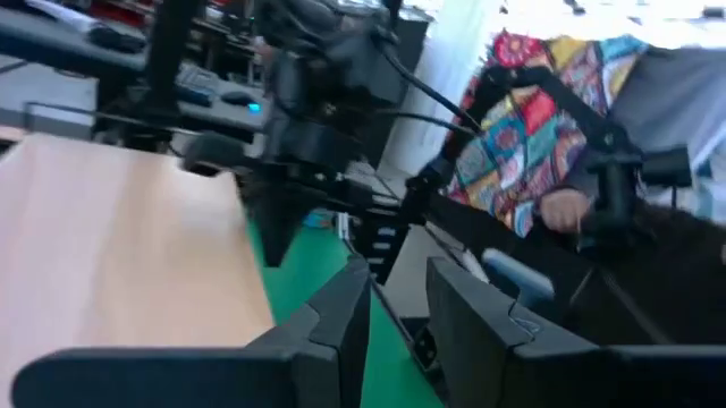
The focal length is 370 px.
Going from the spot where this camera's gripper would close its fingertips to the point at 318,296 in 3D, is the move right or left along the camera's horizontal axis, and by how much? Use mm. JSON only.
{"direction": "left", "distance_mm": 20}

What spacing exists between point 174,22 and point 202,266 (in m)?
0.43

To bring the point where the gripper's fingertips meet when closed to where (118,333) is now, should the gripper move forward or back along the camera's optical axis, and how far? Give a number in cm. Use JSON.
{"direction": "forward", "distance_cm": 8.3}

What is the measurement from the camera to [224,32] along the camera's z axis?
3372 mm

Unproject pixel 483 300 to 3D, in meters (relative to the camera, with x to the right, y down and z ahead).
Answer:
(0.024, 0.019, 0.076)

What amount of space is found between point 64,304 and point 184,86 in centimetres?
92.2

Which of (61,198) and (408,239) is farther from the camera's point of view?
(408,239)

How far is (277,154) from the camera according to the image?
0.32 metres

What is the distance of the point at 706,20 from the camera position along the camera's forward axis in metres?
2.29

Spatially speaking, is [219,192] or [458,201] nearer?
[219,192]

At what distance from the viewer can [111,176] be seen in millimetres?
340

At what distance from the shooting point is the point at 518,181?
100.85 inches

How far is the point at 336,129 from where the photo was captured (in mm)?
324

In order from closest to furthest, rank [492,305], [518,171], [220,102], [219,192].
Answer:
1. [492,305]
2. [219,192]
3. [220,102]
4. [518,171]

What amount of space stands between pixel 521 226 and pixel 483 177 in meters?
0.63

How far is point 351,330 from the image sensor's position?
6.7cm

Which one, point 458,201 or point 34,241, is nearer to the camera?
point 34,241

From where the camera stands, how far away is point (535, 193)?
239.0 cm

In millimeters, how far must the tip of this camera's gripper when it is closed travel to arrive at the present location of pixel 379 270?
838

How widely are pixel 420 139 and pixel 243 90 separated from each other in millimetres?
3300

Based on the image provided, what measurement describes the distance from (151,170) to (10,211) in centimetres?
13.8

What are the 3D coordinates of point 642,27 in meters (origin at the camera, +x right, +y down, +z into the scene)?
(1.986, -1.293, 2.608)

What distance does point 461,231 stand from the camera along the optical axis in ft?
9.96

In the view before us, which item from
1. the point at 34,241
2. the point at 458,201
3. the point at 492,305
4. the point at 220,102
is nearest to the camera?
the point at 492,305

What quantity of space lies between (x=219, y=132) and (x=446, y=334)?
1.02 meters

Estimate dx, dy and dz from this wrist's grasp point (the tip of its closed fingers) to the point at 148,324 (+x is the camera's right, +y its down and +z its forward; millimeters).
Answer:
(-133, 47, 96)

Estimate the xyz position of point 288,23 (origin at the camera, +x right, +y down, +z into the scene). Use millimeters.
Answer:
(-71, -170, 337)
